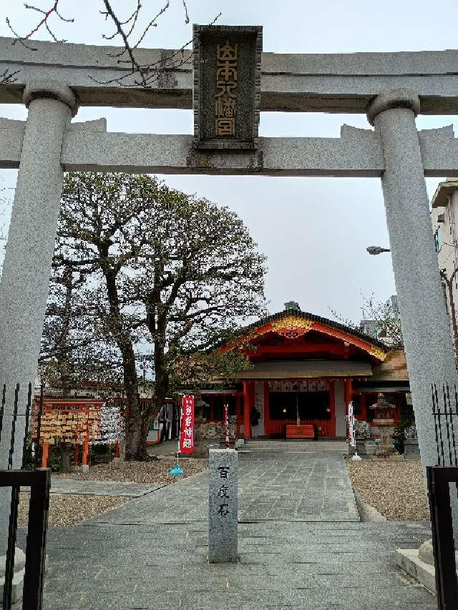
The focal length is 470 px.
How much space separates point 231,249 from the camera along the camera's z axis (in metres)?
16.0

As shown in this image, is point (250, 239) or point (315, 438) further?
point (315, 438)

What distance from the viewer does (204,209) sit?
15398 millimetres

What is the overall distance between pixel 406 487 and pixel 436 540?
9644 millimetres

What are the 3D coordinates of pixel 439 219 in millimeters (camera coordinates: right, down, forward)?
(11594, -4685, 26031)

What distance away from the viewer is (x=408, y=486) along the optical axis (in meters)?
11.3

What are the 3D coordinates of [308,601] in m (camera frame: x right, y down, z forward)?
(0.66, 2.47, 3.94)

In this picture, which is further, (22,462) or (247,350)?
(247,350)

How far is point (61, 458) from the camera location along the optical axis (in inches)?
577

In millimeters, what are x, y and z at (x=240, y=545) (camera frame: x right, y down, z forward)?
(134, 2921, 5730)

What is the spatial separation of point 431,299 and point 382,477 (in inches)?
388

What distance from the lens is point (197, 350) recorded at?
16.6 meters

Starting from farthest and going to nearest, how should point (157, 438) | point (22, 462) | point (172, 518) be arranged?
point (157, 438) → point (172, 518) → point (22, 462)

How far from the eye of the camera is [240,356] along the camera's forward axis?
17.7 meters

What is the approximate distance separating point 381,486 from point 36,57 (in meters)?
11.2

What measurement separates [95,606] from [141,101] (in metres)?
5.41

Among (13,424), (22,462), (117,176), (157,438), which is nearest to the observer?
(13,424)

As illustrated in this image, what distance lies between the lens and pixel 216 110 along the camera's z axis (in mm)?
5574

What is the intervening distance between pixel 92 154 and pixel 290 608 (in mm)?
4993

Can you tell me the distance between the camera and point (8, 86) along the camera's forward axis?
5594 millimetres

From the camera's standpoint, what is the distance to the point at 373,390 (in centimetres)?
2383

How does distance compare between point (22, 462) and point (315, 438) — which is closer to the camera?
point (22, 462)

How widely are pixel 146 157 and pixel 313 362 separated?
18.9m
